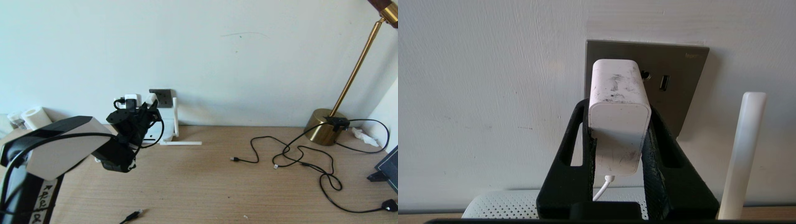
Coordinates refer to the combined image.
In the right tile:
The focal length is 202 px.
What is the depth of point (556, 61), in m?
0.149
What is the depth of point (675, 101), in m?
0.159
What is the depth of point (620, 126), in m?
0.102
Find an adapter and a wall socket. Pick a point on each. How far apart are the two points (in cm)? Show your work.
Adapter: at (620, 115), depth: about 9.8 cm
Wall socket: at (671, 72), depth: about 14.6 cm
Offset in the image plane: about 5.3 cm
Depth offset = 14.6 - 9.8 = 4.8 cm
Total distance = sqrt(offset in the image plane^2 + depth offset^2) = sqrt(5.3^2 + 4.8^2) = 7.2 cm
